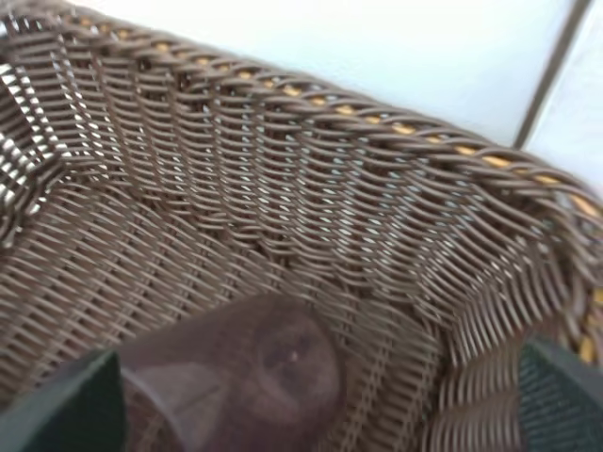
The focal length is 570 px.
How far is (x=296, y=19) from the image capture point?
299 millimetres

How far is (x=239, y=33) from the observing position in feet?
1.065

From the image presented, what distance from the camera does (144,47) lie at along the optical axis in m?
0.261

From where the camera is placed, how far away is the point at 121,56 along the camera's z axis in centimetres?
26.9

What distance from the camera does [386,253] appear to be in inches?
11.11

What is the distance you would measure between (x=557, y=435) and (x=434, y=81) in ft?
0.700

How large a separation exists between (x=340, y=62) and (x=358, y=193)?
0.078 m

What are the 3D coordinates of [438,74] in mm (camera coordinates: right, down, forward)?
(64, -72, 266)

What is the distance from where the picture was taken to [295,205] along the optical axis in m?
0.285

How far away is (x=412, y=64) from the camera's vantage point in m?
0.272

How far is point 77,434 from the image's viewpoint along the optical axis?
84mm

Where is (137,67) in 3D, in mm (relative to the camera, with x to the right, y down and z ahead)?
(-77, -76, 268)

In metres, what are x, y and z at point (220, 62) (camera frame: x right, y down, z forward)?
(-0.036, -0.074, 0.253)

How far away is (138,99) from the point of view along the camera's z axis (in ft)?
0.924
